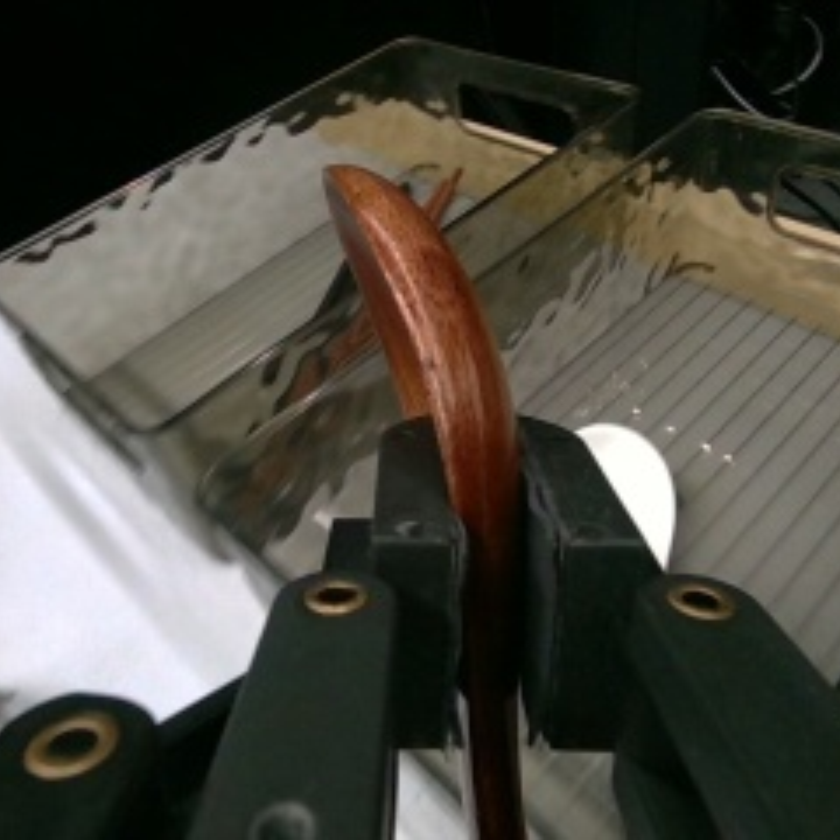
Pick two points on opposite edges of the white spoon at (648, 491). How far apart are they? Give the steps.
Physical span ≈ 4.3 cm
Edge pixels: (606, 425), (674, 531)
Apparent span = √((674 - 606)² + (531 - 425)²) = 126 px
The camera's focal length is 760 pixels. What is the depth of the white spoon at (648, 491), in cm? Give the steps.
Distance = focal length · physical span / apparent span = 760 · 4.3 / 126 = 25.9 cm
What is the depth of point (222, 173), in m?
0.38
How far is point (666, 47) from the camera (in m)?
1.19
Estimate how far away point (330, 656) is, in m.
0.06
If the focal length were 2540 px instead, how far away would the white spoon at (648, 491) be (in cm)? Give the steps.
Distance = focal length · physical span / apparent span = 2540 · 4.3 / 126 = 86.7 cm
